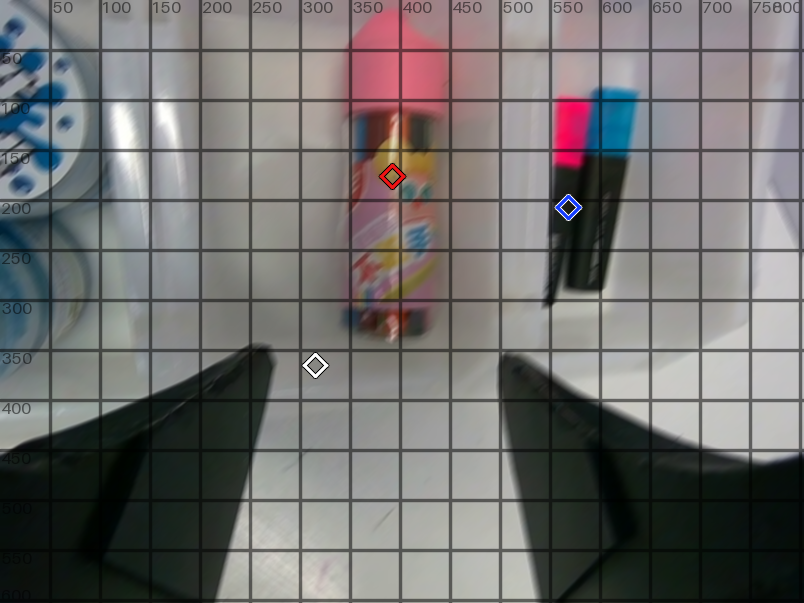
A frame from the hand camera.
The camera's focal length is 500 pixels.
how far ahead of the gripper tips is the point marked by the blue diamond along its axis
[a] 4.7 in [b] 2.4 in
a
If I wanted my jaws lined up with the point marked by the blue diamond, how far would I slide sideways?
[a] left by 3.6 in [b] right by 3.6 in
b
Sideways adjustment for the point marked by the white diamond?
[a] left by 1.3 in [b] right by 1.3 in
a
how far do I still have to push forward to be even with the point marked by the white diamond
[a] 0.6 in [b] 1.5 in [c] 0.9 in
b
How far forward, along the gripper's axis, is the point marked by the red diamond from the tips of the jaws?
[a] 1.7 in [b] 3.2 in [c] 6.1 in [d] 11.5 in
b
